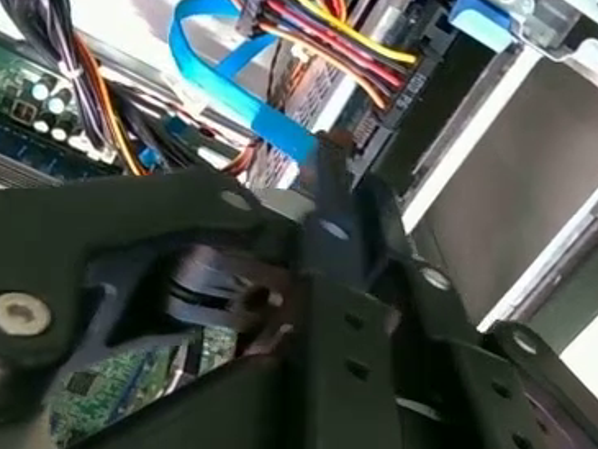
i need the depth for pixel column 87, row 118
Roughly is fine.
28 centimetres
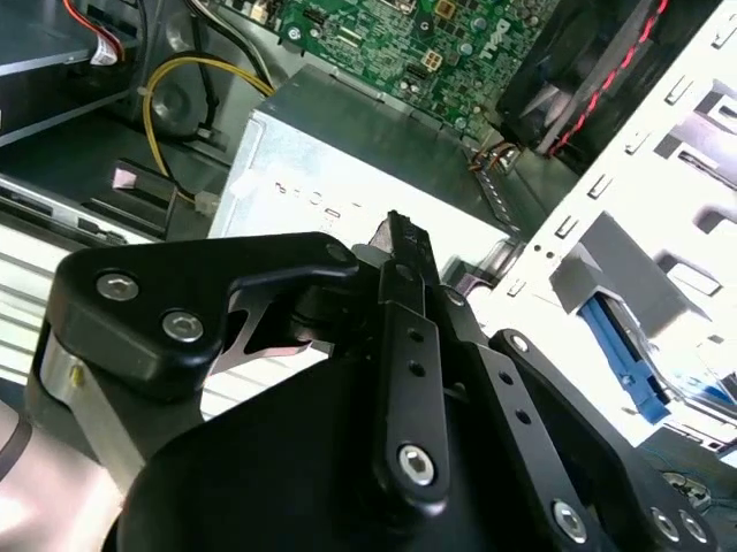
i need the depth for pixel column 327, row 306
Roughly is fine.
11 centimetres
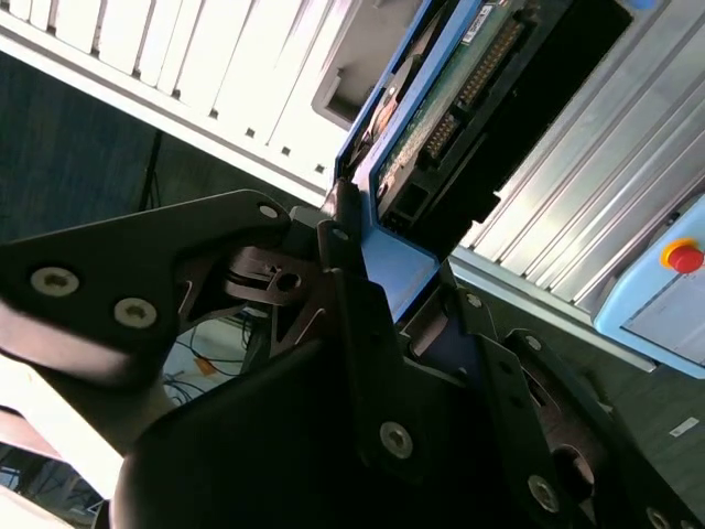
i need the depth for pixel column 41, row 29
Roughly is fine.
40 centimetres
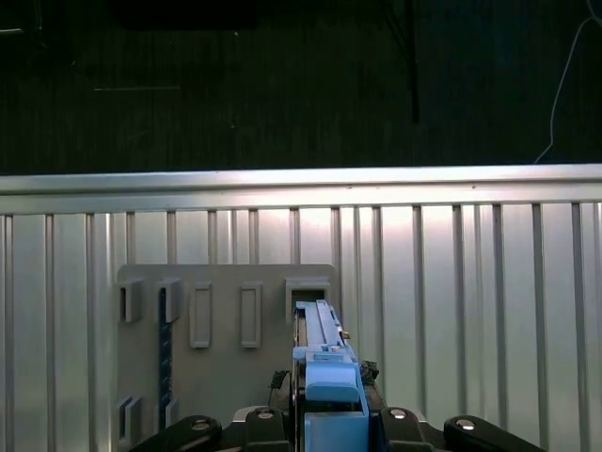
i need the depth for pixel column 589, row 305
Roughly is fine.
36 centimetres
